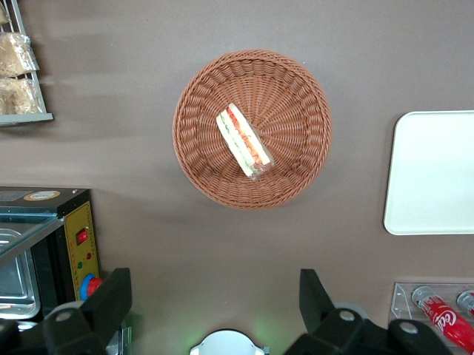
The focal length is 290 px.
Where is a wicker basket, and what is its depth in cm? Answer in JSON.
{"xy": [296, 95], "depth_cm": 54.9}
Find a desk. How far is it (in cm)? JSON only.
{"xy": [223, 237], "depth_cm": 65.0}
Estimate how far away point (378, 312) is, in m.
0.697
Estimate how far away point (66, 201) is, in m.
0.542
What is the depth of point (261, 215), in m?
0.634
